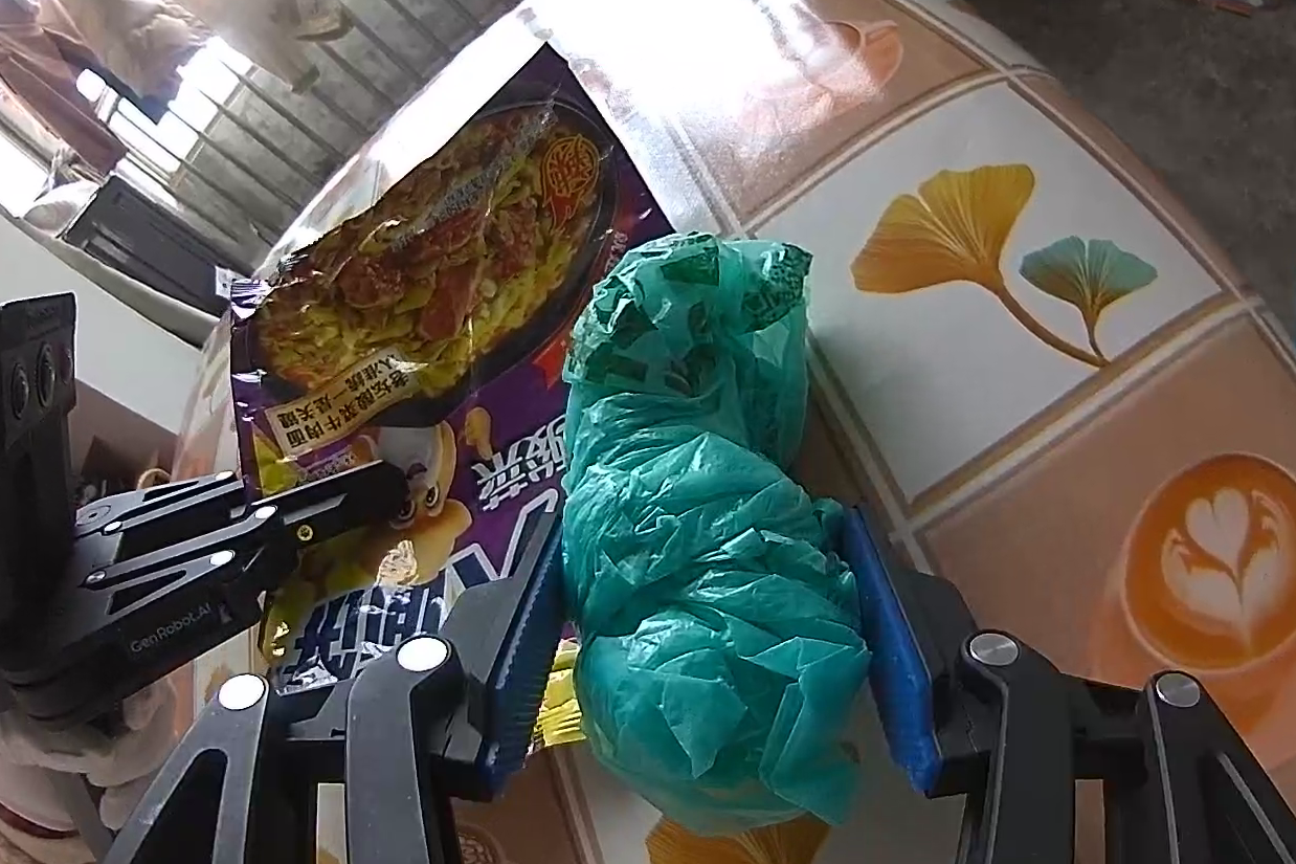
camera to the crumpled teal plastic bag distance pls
9.6 centimetres from the camera.

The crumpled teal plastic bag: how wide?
4.7 centimetres wide.

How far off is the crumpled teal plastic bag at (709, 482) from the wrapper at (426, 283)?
15.4 centimetres

